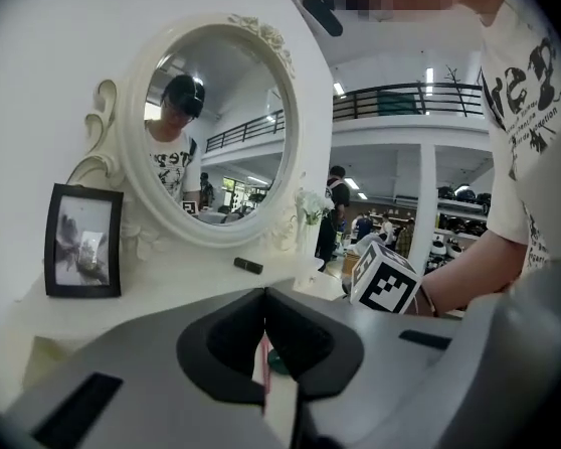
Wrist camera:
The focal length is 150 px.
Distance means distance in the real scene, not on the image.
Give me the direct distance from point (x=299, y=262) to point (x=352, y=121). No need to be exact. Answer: around 318 centimeters
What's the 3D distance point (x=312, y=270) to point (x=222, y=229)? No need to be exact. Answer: around 33 centimeters
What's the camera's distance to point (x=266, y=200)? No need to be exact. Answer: around 49 centimeters
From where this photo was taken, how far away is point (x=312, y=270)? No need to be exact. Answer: around 51 centimeters
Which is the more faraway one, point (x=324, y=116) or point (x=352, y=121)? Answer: point (x=352, y=121)
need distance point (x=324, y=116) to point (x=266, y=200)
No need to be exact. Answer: around 66 centimeters
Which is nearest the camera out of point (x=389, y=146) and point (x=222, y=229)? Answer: point (x=222, y=229)
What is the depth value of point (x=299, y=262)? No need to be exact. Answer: around 53 centimeters
